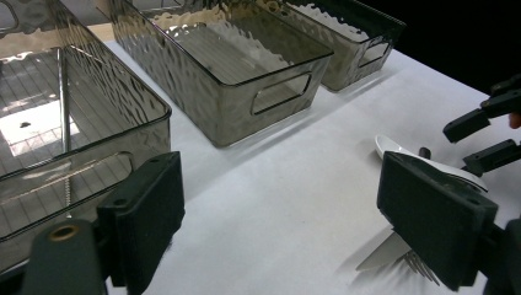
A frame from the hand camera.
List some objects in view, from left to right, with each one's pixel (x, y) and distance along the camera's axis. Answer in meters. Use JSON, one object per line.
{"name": "metal rod", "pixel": [62, 62], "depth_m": 0.315}
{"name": "clear gray plastic bin", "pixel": [75, 122], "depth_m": 0.257}
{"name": "clear gray plastic bin", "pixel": [235, 69], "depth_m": 0.375}
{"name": "clear gray plastic bin", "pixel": [361, 37], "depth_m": 0.468}
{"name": "metal fork", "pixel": [415, 263], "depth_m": 0.217}

